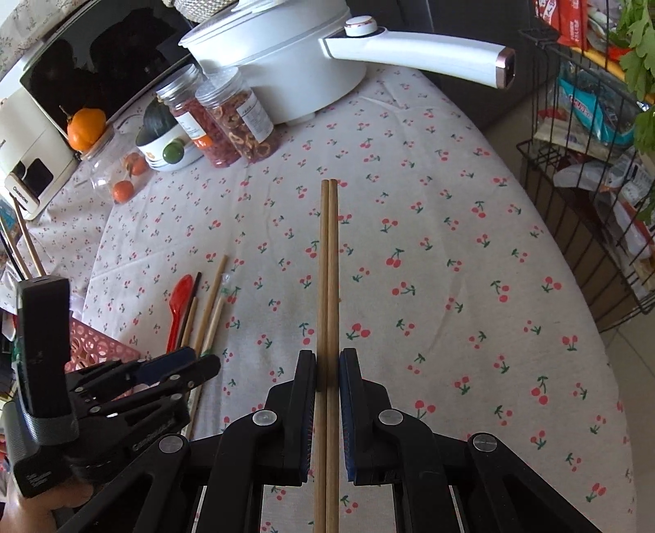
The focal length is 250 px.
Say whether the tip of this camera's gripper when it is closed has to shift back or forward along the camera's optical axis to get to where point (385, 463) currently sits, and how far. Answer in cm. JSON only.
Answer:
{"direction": "back", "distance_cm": 6.5}

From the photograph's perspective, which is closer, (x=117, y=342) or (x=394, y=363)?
(x=394, y=363)

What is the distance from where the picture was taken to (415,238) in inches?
9.54

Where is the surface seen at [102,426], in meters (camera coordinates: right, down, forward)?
(-0.120, 0.080, 0.112)

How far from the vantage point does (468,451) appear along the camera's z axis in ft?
0.209

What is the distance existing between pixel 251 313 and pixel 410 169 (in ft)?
0.672

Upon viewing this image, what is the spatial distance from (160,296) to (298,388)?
0.287 m

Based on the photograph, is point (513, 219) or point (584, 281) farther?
point (584, 281)

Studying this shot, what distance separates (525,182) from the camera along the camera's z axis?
1.272 feet

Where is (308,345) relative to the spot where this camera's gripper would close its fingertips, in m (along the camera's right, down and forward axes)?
(-0.017, 0.017, 0.100)

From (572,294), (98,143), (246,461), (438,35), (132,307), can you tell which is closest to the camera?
(246,461)

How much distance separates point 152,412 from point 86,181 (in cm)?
67.1

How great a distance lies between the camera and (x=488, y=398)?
16.6 centimetres

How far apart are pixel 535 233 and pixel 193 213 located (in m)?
0.384

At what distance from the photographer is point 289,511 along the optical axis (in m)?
0.168

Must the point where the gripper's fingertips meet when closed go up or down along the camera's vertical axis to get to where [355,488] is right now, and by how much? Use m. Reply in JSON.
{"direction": "down", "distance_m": 0.105}

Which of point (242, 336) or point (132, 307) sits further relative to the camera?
point (132, 307)

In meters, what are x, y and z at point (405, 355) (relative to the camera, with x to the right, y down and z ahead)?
(0.053, 0.055, 0.202)

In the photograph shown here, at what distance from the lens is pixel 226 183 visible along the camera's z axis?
366 millimetres

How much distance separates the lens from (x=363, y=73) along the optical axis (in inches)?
14.11

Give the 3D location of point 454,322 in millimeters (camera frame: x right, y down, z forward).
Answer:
(89, 33, 199)

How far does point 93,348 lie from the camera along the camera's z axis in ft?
0.744

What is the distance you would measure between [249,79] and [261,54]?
0.036m

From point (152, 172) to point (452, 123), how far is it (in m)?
0.500

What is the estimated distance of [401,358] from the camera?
0.660ft

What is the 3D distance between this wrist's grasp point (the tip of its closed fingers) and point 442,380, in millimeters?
98

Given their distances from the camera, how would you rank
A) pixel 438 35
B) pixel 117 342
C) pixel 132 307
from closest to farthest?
pixel 438 35 < pixel 117 342 < pixel 132 307
